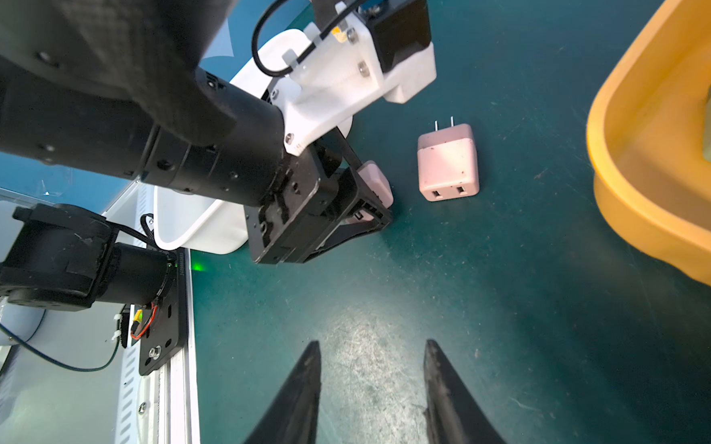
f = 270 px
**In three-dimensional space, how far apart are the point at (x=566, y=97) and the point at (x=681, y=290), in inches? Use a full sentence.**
The vector from the point at (x=566, y=97) to the point at (x=681, y=290) has a length of 5.2 in.

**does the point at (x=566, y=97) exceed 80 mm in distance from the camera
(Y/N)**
Y

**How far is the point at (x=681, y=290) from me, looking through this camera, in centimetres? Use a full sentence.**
The point at (x=681, y=290) lies at roughly 13.2 cm from the camera.

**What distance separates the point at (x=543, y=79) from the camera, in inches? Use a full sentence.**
The point at (x=543, y=79) appears at a camera distance of 7.9 in.

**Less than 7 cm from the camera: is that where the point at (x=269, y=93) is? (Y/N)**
N

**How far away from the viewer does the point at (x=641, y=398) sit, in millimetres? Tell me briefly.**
The point at (x=641, y=398) is at a depth of 128 mm.

